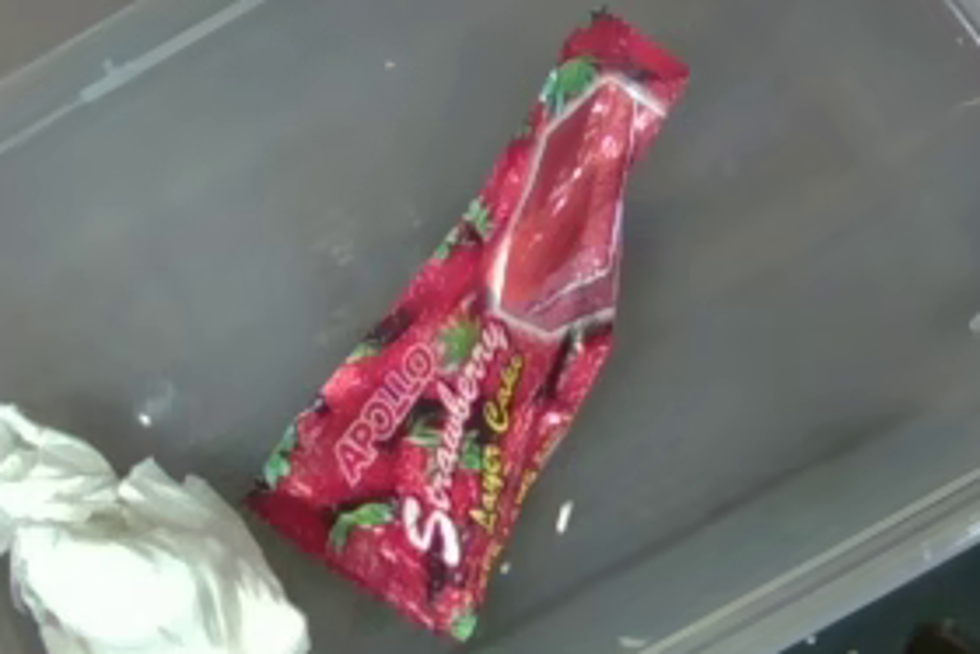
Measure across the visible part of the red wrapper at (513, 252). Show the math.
Physical size ≈ 13.4 cm
Edges: (354, 579), (625, 23)
Apparent size = √((625 - 354)² + (579 - 23)²) = 619 px
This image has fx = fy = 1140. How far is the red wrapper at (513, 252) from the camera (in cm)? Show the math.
Depth = focal length · physical size / apparent size = 1140 · 13.4 / 619 = 24.7 cm
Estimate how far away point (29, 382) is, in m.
0.27
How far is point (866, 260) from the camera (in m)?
0.25
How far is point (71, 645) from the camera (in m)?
0.22
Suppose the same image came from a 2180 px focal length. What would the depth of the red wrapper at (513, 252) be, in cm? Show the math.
Depth = focal length · physical size / apparent size = 2180 · 13.4 / 619 = 47.2 cm
